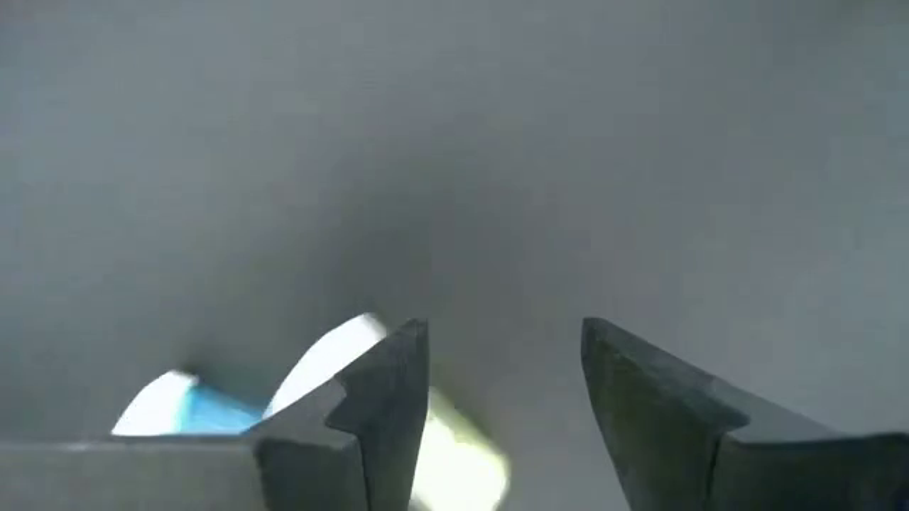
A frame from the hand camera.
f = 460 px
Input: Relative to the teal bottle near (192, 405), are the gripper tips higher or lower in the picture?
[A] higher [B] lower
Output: [A]
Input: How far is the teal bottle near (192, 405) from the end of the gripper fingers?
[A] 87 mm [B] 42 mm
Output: [A]
